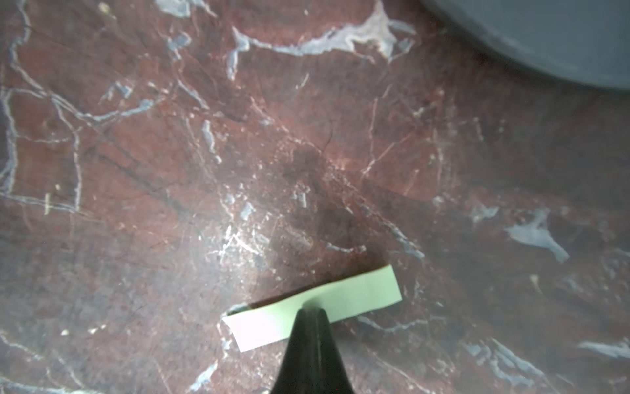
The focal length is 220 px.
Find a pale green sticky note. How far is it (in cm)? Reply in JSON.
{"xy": [368, 292], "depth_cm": 9.3}
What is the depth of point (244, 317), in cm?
10.0
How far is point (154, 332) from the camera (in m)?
0.105
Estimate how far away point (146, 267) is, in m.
0.099
